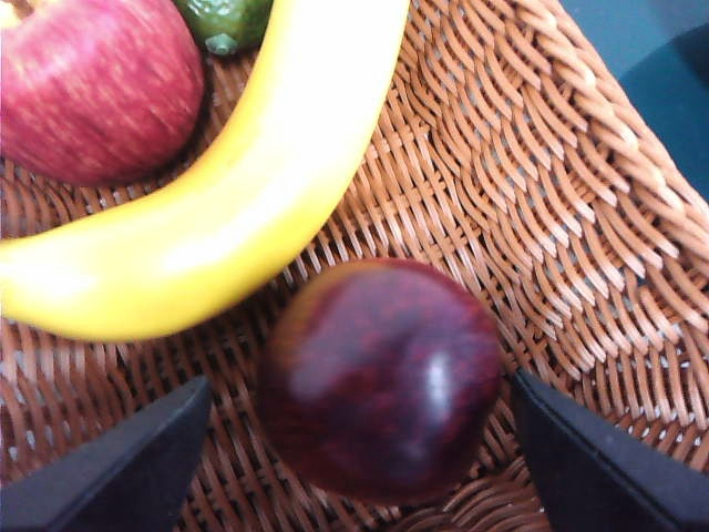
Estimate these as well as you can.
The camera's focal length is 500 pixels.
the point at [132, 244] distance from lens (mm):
128
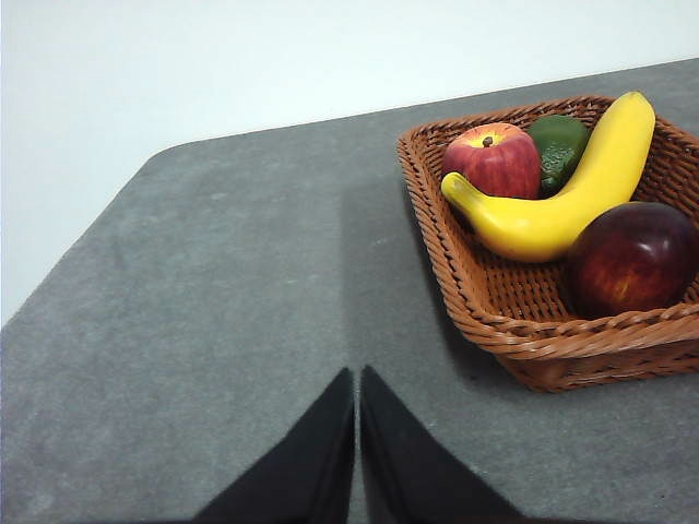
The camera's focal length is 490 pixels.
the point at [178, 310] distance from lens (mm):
364
